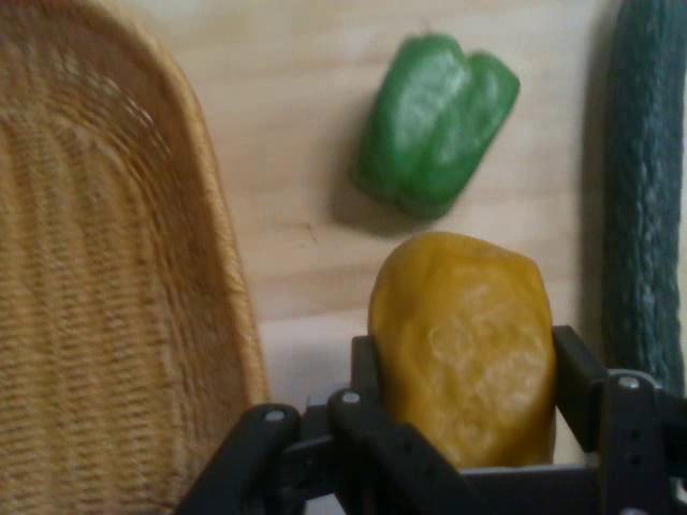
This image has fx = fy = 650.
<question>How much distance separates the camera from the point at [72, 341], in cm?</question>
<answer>31.9 cm</answer>
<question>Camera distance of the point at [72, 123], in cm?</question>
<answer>34.8 cm</answer>
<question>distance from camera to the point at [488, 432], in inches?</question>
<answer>5.8 in</answer>
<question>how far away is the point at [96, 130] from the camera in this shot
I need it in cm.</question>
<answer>34.6 cm</answer>
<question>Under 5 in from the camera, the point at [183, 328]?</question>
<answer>no</answer>
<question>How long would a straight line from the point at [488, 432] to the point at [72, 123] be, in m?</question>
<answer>0.289 m</answer>
